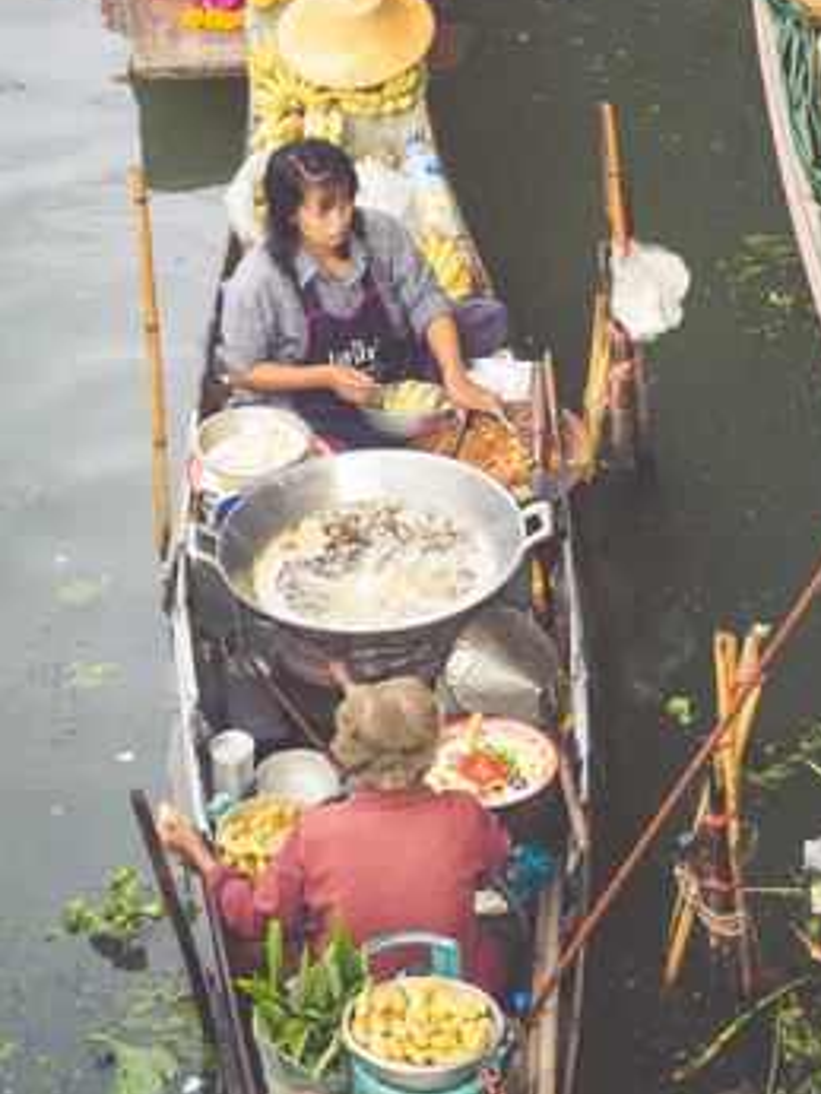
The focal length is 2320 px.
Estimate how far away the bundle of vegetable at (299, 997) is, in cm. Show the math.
Edges: (337, 923), (337, 1070)
Actual size ≈ 26.5 cm
Apparent size = 1070 − 923 = 147 px
Distance from the camera = focal length × actual size ÷ apparent size = 2320 × 26.5 ÷ 147 = 418.2 cm
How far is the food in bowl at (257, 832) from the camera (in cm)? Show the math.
Edges: (275, 798), (232, 869)
Actual size ≈ 17.2 cm
Apparent size = √((275 − 232)² + (869 − 798)²) = 83 px
Distance from the camera = focal length × actual size ÷ apparent size = 2320 × 17.2 ÷ 83 = 480.8 cm
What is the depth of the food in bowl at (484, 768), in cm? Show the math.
Edges: (441, 739), (557, 777)
Actual size ≈ 27.0 cm
Apparent size = √((557 − 441)² + (777 − 739)²) = 122 px
Distance from the camera = focal length × actual size ÷ apparent size = 2320 × 27.0 ÷ 122 = 513.4 cm
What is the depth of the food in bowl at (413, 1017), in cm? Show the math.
Edges: (343, 1026), (500, 1027)
Actual size ≈ 27.6 cm
Apparent size = √((500 − 343)² + (1027 − 1026)²) = 157 px
Distance from the camera = focal length × actual size ÷ apparent size = 2320 × 27.6 ÷ 157 = 407.8 cm
